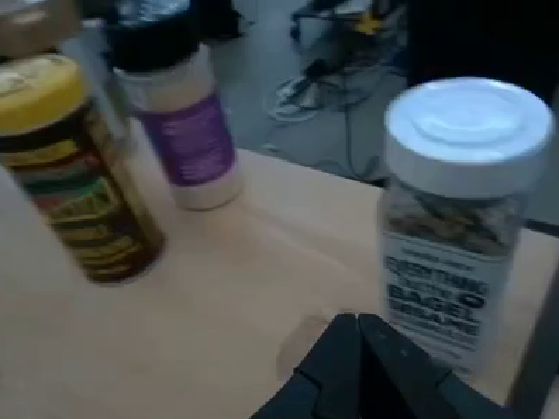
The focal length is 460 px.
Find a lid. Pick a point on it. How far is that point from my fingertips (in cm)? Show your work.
Where the fingertips would meet: at (356, 330), depth ≈ 10.9 cm
Lid: at (468, 124), depth ≈ 12.3 cm
Ahead = object depth - fingertip depth = 12.3 - 10.9 = 1.4 cm
Right of the fingertips ≈ 3.2 cm
Down from the fingertips ≈ -5.3 cm
Distance = sqrt(ahead^2 + right^2 + down^2) = sqrt(1.4^2 + 3.2^2 + (-5.3)^2) = 6.3 cm
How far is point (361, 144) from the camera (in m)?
1.916
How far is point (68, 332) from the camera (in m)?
0.230
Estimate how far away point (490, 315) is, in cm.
15.2
